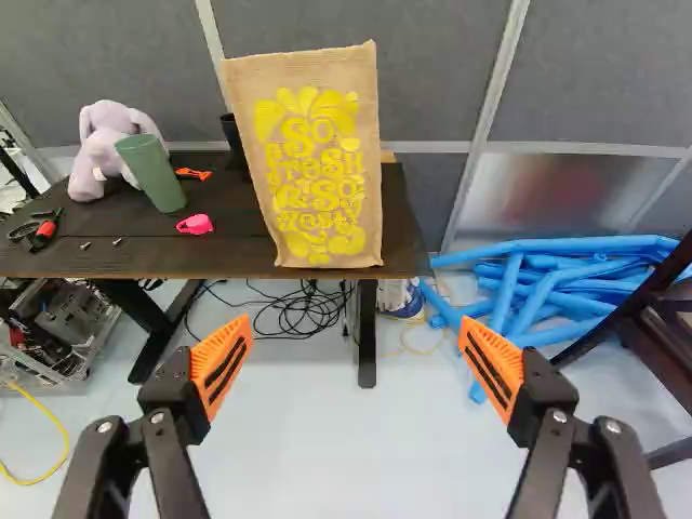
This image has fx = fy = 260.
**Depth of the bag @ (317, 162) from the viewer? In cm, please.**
39.6

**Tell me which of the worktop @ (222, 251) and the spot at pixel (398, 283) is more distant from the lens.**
spot at pixel (398, 283)

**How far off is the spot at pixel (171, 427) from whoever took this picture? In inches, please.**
4.0

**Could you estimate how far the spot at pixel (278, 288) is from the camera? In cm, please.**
133.3

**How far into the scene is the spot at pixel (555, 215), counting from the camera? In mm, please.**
1177

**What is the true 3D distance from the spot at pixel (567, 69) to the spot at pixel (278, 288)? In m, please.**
1.435

